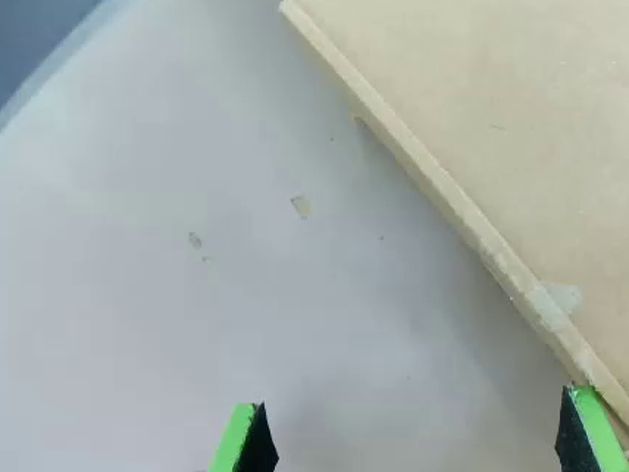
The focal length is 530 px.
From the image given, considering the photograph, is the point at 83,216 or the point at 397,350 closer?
the point at 397,350

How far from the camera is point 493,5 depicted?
117 mm

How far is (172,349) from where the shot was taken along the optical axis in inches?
10.62

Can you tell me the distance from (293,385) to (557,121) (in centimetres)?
17.9

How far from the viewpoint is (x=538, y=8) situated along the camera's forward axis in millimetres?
110

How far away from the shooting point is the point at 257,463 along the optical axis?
0.401 feet

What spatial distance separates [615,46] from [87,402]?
30.4 centimetres

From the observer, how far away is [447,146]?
13.4 cm

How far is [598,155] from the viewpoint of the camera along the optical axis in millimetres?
109

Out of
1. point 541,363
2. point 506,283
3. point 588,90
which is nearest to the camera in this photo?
point 588,90

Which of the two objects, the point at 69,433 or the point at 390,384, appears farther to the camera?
the point at 69,433

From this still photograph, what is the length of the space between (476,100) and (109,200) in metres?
0.233

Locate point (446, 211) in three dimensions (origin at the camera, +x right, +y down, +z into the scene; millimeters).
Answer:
(37, -7, 146)

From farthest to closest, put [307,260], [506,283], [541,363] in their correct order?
1. [307,260]
2. [541,363]
3. [506,283]

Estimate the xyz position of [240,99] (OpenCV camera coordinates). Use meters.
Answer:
(-0.041, -0.073, 0.279)

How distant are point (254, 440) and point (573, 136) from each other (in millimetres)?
106

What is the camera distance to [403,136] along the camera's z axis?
0.142 meters

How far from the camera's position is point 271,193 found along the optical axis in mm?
265

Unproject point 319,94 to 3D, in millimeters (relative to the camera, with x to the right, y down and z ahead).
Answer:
(2, -72, 265)

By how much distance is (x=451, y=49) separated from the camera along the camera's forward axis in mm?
127

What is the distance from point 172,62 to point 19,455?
0.269 m

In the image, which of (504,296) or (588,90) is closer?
(588,90)
